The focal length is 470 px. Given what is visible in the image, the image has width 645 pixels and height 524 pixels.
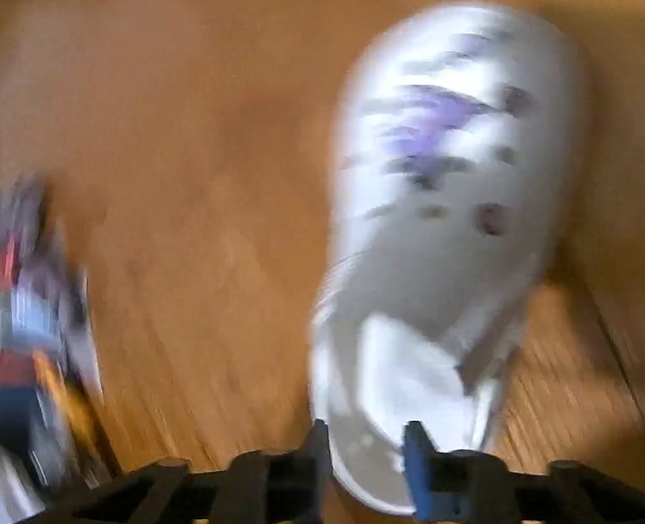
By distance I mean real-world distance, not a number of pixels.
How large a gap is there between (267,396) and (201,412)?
14.9cm

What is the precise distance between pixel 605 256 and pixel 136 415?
0.725m

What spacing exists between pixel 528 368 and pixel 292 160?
0.784ft

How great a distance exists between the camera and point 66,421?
33.23 inches

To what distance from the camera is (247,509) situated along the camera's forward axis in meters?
0.072

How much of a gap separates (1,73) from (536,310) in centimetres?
174.9

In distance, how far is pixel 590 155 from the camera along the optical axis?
0.223 m

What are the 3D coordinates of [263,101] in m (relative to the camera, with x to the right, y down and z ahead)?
(-0.052, -0.139, 0.394)

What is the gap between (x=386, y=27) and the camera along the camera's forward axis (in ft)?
0.986

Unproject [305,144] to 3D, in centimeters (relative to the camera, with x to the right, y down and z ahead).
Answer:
(-1.5, -9.3, 36.8)

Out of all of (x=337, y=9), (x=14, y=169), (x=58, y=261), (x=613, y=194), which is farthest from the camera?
(x=14, y=169)

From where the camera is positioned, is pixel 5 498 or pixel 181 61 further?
pixel 5 498

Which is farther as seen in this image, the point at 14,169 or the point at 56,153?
the point at 14,169

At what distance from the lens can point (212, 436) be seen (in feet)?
1.801

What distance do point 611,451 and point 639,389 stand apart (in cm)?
4.5

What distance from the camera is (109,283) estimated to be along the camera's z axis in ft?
2.272

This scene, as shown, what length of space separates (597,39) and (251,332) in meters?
0.380

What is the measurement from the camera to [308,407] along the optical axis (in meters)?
0.413

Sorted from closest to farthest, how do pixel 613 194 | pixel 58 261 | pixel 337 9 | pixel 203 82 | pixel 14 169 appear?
pixel 613 194, pixel 337 9, pixel 203 82, pixel 58 261, pixel 14 169

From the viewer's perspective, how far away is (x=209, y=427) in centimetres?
54.8

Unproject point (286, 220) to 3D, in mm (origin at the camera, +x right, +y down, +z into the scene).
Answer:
(-30, -35, 394)

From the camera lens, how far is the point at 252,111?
406mm

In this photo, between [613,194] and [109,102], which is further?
[109,102]
